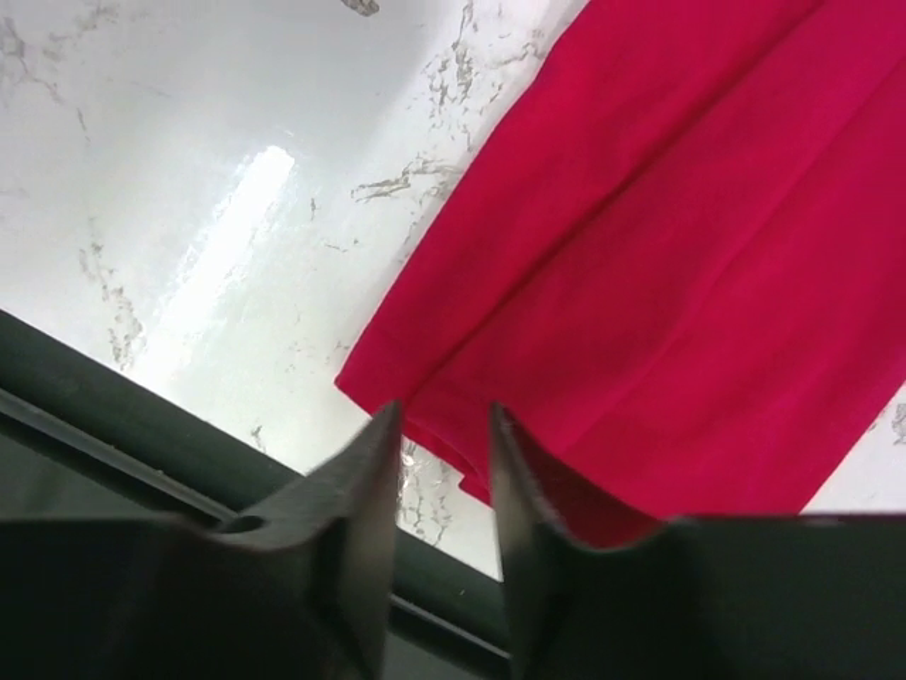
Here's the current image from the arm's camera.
(1) Where does the red cloth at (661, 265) sit, left or right, with respect to the gripper?
1: right
2: left
Solution: 1: right
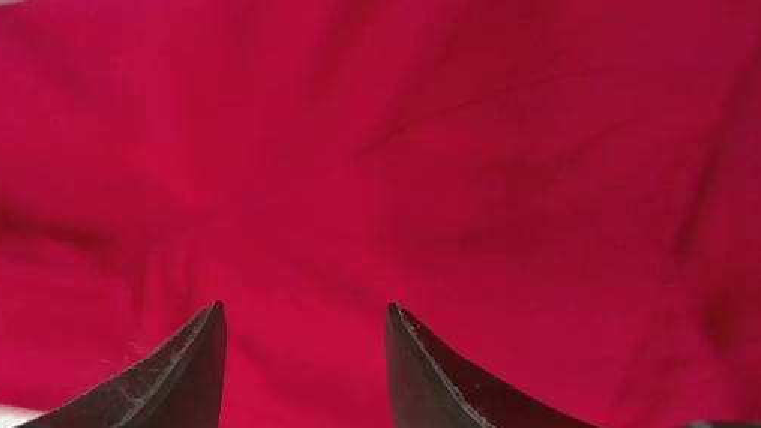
(2) Where does the red cloth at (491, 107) sit, left or right, with respect to the gripper?
1: left
2: right
Solution: 2: right
